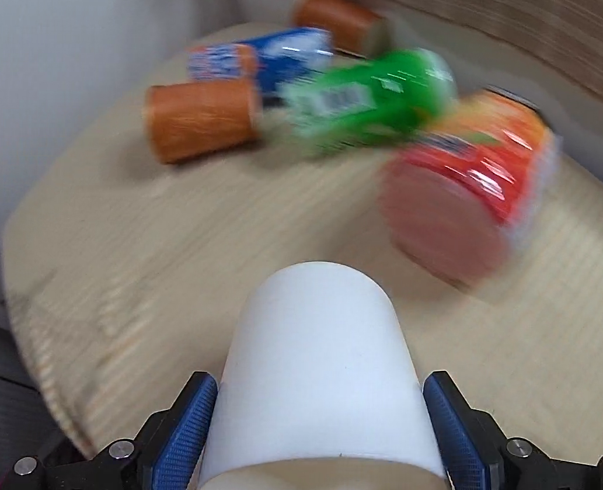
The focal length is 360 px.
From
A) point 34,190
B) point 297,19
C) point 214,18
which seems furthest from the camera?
point 214,18

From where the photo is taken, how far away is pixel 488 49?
248 mm

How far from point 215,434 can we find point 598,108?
1.049 ft

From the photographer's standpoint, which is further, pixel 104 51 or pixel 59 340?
pixel 104 51

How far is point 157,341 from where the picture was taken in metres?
0.220

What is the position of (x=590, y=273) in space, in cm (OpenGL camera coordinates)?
(19.4, -1.3, -18.5)

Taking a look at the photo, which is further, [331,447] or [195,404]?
[195,404]

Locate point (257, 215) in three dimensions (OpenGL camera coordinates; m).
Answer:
(-0.031, 0.021, -0.255)

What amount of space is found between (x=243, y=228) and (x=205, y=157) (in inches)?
3.55

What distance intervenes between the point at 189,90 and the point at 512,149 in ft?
0.756

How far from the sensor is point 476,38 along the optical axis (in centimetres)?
24.8

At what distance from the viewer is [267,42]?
275 mm

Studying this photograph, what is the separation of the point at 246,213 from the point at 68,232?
0.189m

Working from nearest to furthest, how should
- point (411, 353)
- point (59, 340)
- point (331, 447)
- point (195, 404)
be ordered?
1. point (331, 447)
2. point (195, 404)
3. point (411, 353)
4. point (59, 340)

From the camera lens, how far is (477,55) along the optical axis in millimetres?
261

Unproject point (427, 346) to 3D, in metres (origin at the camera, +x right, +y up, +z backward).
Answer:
(0.071, -0.056, -0.187)

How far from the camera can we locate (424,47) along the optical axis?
0.303 meters

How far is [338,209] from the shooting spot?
24.4 centimetres

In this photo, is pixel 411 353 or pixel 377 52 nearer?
pixel 411 353

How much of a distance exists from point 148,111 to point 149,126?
1.2 cm

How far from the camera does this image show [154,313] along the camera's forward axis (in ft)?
0.758

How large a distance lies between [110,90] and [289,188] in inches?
14.92

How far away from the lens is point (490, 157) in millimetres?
144
